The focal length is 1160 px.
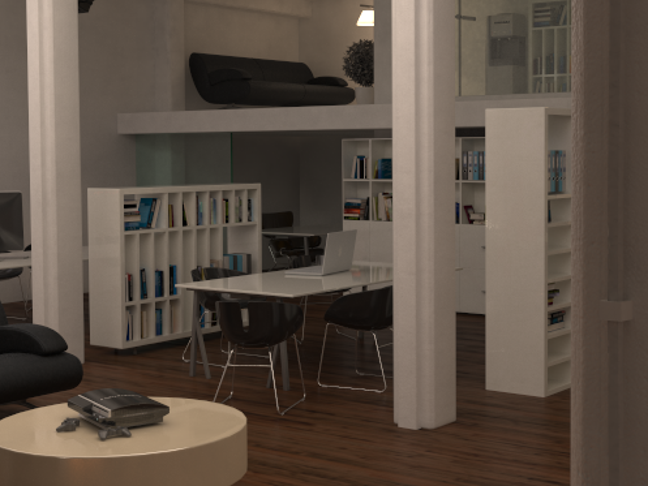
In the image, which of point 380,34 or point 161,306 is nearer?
point 161,306

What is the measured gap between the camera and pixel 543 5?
15802mm

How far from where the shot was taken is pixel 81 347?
12768 millimetres

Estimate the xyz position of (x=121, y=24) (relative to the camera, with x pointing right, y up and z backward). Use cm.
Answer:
(-343, 373, -1970)

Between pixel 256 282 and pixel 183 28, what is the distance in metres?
9.39

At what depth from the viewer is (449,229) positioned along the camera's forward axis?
31.6ft

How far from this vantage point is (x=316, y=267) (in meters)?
13.3

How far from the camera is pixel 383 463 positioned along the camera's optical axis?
8578mm

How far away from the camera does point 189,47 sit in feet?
68.9

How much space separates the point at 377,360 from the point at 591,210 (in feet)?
36.7

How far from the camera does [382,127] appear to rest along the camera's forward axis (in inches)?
642

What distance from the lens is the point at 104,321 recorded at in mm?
13234

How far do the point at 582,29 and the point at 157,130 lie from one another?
17.8 meters

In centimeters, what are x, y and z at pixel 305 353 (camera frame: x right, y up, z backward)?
(-20, -126, -1327)

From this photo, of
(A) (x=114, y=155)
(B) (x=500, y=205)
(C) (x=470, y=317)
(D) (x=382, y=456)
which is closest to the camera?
(D) (x=382, y=456)

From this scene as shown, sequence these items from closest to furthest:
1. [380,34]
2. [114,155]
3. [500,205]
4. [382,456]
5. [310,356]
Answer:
[382,456] → [500,205] → [310,356] → [380,34] → [114,155]

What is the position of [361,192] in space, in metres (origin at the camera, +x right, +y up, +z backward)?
(0.58, 0.78, -17.58)

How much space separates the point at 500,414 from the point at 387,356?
307 centimetres

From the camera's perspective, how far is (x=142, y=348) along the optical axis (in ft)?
45.2

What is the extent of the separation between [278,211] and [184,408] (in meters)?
15.3

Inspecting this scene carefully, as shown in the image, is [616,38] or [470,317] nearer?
[616,38]

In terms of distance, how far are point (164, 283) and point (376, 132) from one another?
5160 millimetres
